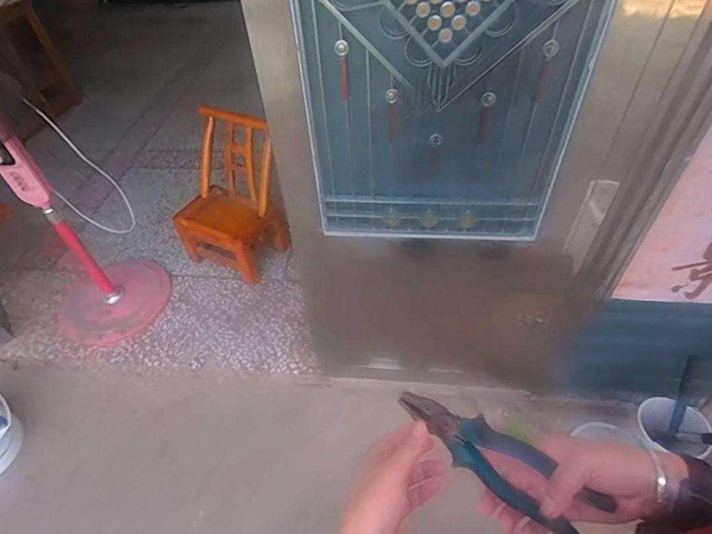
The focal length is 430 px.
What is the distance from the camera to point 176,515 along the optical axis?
4.503ft

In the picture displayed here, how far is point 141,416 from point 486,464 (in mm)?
1430

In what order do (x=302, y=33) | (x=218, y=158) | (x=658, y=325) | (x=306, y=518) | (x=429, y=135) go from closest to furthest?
(x=302, y=33) → (x=429, y=135) → (x=658, y=325) → (x=306, y=518) → (x=218, y=158)

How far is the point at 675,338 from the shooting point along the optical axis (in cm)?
120.8

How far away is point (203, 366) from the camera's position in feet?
5.112

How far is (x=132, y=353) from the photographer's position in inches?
62.24

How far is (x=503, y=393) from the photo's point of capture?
1470mm

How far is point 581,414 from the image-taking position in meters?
1.466

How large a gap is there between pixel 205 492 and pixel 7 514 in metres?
0.558

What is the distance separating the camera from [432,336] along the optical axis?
1445 millimetres

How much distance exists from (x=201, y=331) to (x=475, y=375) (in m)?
1.009

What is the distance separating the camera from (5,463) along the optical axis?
52.58 inches

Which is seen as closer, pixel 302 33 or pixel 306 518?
pixel 302 33

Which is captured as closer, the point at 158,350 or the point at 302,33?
the point at 302,33

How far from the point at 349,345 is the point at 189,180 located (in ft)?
4.718

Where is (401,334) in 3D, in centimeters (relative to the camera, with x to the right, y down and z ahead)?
(15.1, 22.4, 144.3)

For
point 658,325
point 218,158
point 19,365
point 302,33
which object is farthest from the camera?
point 218,158

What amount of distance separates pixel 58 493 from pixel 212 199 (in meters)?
1.127

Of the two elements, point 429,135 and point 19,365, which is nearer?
point 429,135

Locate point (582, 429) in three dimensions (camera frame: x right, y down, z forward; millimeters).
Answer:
(741, 533, 1416)

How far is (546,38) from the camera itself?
0.672 meters

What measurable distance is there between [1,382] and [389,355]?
1.388 m

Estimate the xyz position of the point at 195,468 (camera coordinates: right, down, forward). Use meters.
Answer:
(-0.540, 0.677, 1.452)
